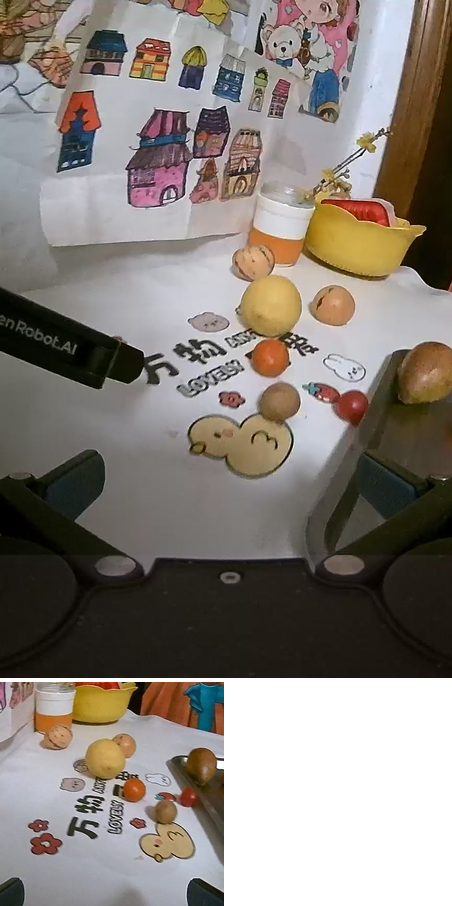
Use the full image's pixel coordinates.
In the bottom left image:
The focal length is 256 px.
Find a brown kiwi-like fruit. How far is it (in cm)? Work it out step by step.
Location: (165, 812)
Endpoints: (164, 824), (166, 799)
Span in pixels = √((166 - 164)² + (824 - 799)²) = 25 px
Physical span ≈ 2.9 cm
Distance = focal length × physical span / span in pixels = 256 × 2.9 / 25 = 29.7 cm
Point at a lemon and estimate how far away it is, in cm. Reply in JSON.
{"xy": [105, 759], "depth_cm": 33.5}
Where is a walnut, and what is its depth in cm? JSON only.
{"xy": [57, 736], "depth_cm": 41.6}
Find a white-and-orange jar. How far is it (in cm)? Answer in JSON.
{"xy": [54, 710], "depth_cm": 47.2}
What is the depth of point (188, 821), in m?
0.30
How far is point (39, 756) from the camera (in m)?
0.41
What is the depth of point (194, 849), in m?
0.26
